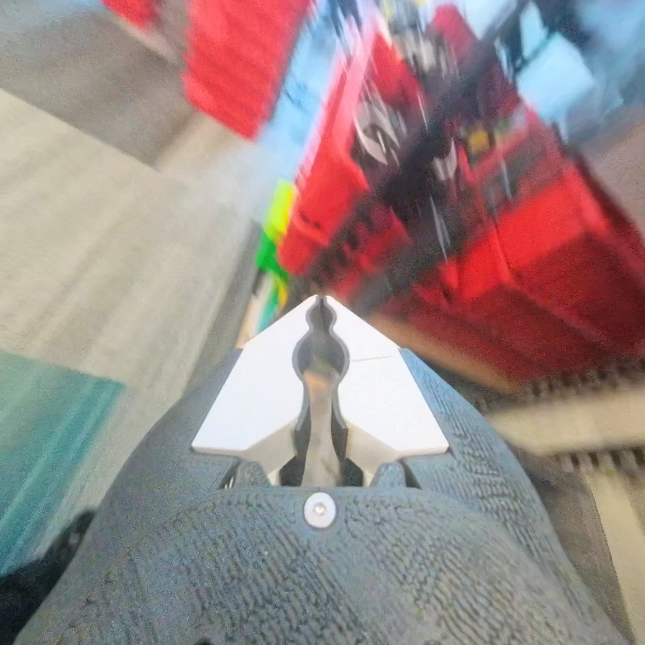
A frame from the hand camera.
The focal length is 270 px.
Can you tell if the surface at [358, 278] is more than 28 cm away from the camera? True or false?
true
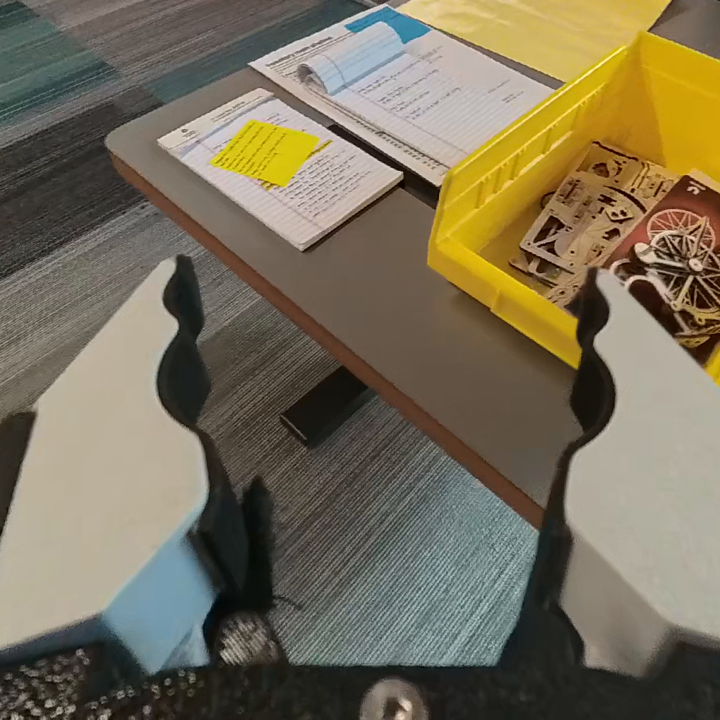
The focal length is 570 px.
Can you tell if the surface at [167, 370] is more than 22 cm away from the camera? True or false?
false
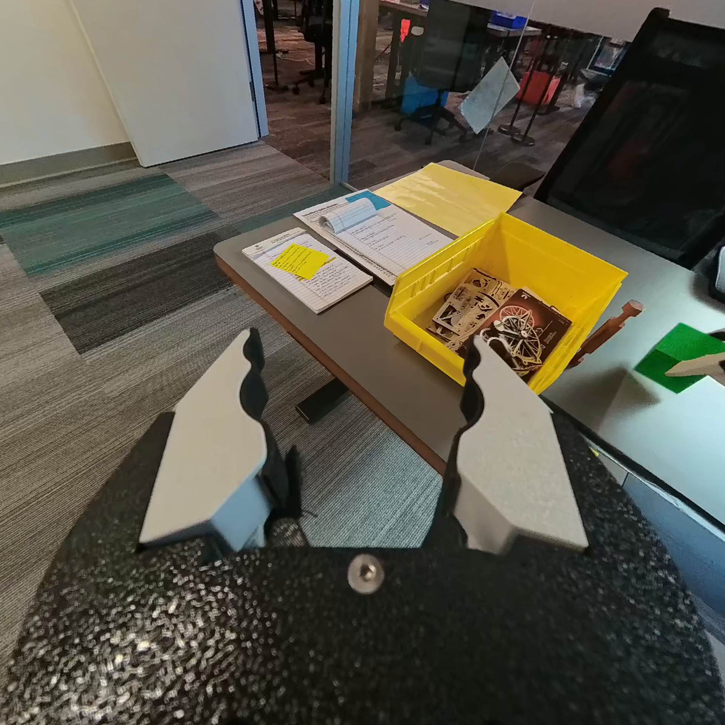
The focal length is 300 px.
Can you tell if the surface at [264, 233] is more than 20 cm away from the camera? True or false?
true
